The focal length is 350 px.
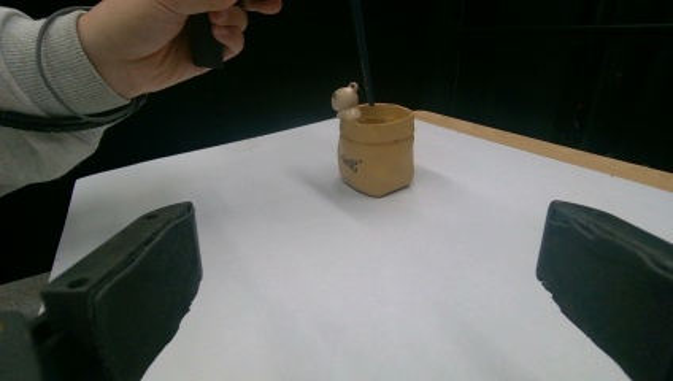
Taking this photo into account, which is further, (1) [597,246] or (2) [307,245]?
(2) [307,245]

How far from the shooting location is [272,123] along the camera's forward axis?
3.629 ft

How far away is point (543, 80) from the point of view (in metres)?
1.368

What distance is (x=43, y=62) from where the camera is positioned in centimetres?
24.3

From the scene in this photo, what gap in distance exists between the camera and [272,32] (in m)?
0.999

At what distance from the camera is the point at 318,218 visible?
32.3 cm

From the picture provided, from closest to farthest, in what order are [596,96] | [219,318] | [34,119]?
1. [219,318]
2. [34,119]
3. [596,96]

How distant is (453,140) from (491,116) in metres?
1.191

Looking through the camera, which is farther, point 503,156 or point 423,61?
point 423,61

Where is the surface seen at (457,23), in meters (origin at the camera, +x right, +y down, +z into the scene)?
(0.486, -0.666, 1.367)

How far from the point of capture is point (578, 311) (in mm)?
76

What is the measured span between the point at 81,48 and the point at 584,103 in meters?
1.585

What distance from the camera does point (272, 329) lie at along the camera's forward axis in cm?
21.2

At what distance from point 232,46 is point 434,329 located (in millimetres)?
264

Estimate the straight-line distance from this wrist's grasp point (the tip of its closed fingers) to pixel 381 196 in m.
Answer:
0.242

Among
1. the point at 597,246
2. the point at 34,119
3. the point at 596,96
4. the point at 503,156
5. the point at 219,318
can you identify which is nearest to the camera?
the point at 597,246

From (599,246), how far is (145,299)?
9.1cm

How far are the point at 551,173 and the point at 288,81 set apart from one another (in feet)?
2.843

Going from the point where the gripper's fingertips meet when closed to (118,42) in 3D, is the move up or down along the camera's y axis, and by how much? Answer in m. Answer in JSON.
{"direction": "up", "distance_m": 0.112}

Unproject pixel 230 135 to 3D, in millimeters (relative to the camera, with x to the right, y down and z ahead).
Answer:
(-322, -167, 1057)

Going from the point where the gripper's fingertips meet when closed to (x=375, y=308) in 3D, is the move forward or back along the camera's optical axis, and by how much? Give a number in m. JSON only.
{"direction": "forward", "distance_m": 0.109}

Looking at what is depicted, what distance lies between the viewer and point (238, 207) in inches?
13.84

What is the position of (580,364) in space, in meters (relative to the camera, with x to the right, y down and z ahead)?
(0.127, 0.091, 0.178)

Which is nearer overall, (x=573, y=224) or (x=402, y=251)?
(x=573, y=224)

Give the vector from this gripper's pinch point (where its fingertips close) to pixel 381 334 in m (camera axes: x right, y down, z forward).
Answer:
(0.018, 0.078, 0.091)

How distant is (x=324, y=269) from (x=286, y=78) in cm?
92.1

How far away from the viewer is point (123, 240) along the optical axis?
6.9 cm
